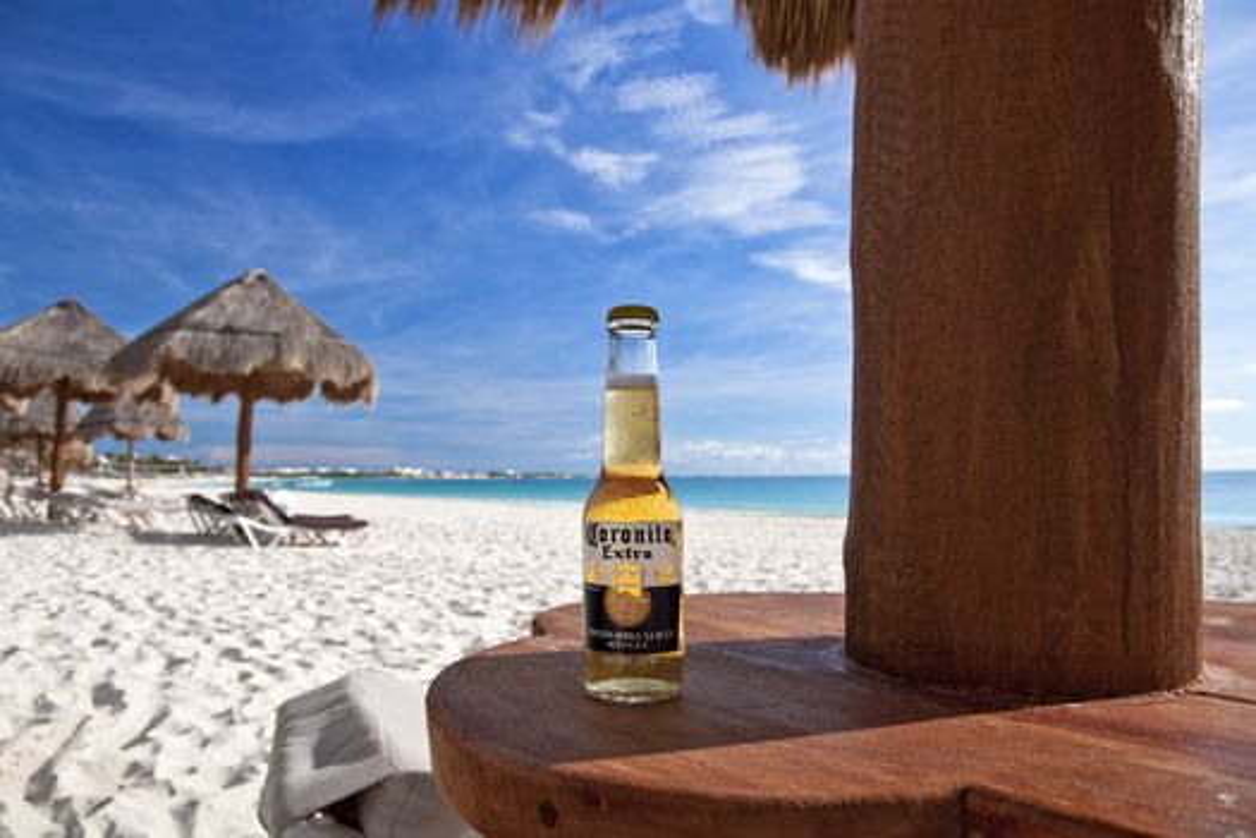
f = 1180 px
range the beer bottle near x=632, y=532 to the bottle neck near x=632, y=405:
0.06 metres.
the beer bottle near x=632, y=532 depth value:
0.57 metres.
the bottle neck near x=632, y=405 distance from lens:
0.58 metres.
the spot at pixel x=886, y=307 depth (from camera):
0.58 metres.
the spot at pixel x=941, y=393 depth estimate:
0.57 metres.
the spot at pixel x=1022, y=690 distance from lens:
0.57 metres.
